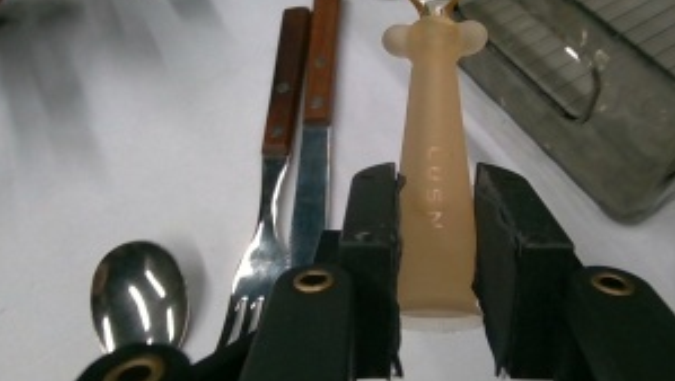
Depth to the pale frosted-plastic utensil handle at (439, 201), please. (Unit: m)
Around 0.089m.
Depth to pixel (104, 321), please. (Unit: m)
Around 0.191m.
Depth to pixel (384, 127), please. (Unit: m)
Around 0.231m.
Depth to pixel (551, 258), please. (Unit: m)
Around 0.068m.
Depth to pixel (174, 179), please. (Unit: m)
Around 0.237m.
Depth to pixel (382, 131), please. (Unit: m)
Around 0.230m.
